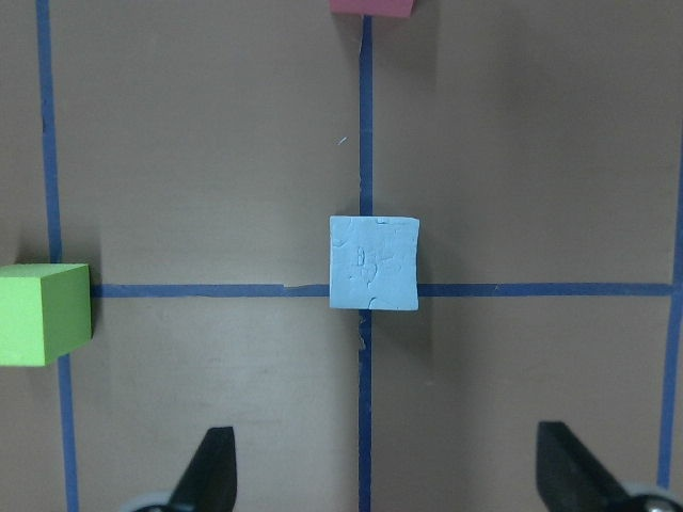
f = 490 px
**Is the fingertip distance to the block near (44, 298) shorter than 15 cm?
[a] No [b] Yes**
[a] No

